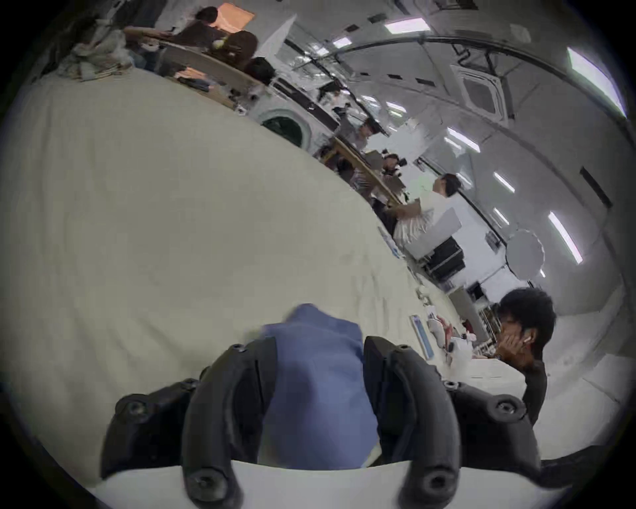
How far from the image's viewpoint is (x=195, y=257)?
16.8 centimetres

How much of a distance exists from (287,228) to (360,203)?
792 millimetres

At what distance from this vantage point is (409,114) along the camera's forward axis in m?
5.310

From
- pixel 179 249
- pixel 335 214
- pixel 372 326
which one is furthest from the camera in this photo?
pixel 335 214

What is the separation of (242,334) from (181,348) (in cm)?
6.0

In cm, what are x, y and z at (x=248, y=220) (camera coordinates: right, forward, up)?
(-10.3, 26.6, 5.1)

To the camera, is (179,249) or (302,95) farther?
(302,95)

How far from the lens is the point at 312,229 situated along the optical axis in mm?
392

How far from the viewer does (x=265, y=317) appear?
188 millimetres

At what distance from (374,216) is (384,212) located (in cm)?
62.2

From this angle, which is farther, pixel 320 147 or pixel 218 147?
pixel 320 147

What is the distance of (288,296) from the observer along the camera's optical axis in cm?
23.2

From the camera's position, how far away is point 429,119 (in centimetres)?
473.4

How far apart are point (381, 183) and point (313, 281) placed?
1615mm

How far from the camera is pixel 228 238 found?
8.53 inches

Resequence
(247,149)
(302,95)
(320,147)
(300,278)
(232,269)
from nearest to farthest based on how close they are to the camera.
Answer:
1. (232,269)
2. (300,278)
3. (247,149)
4. (302,95)
5. (320,147)

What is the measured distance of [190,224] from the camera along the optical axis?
18.6 centimetres

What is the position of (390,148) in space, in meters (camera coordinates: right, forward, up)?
(2.585, 5.741, 3.817)

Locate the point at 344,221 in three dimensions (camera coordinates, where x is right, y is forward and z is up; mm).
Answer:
(80, 579, 105)

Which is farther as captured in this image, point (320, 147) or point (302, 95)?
point (320, 147)

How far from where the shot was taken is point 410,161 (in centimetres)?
590.9

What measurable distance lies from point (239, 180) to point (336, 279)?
0.254 meters

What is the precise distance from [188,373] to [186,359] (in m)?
0.012
